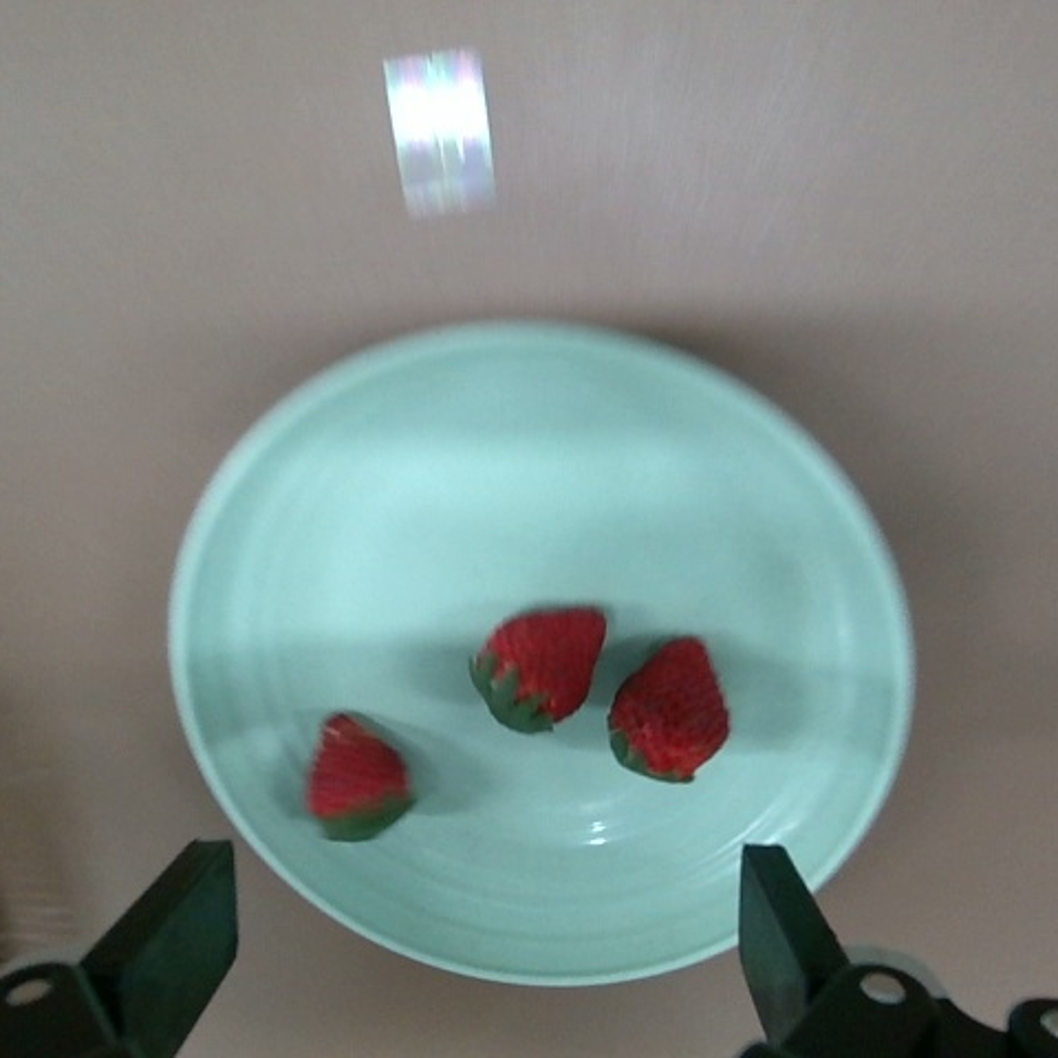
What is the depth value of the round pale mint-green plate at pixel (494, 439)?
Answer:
Approx. 0.225 metres
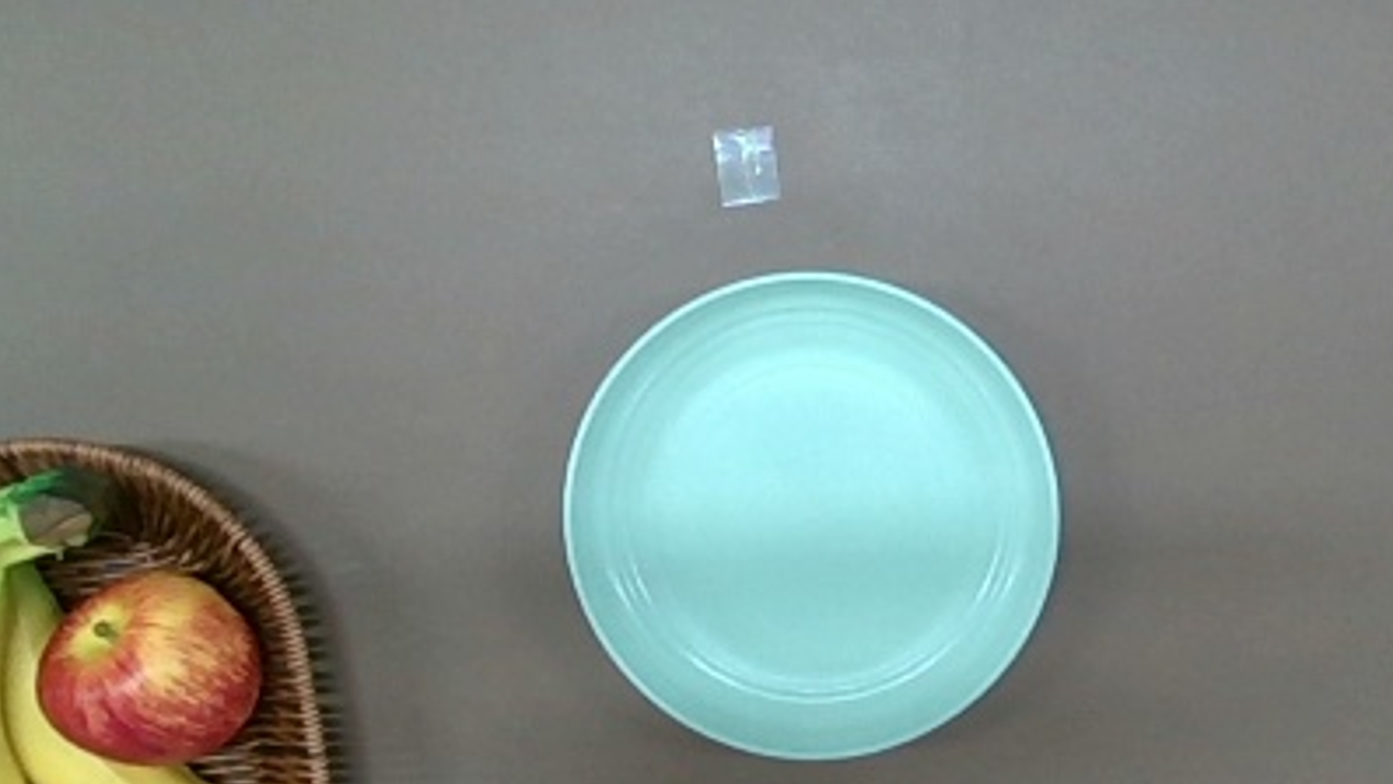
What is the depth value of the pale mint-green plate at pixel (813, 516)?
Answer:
Approx. 0.561 metres
